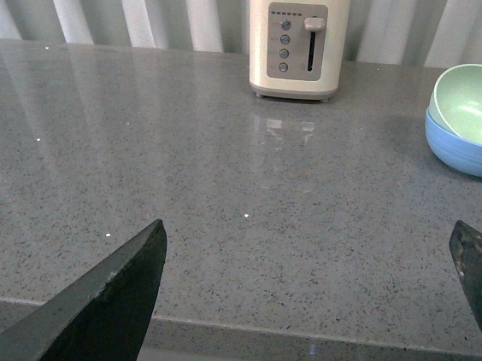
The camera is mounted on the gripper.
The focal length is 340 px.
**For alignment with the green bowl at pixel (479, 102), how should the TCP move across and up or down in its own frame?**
Right by 26.3 cm, down by 8.6 cm.

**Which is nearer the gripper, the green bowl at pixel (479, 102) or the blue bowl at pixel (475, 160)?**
The blue bowl.

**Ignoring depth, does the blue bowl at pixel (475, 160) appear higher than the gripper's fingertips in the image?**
Yes.

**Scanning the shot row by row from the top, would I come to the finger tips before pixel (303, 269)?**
Yes.

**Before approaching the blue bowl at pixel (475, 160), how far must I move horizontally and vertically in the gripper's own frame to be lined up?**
Right by 20.9 cm, down by 11.2 cm.

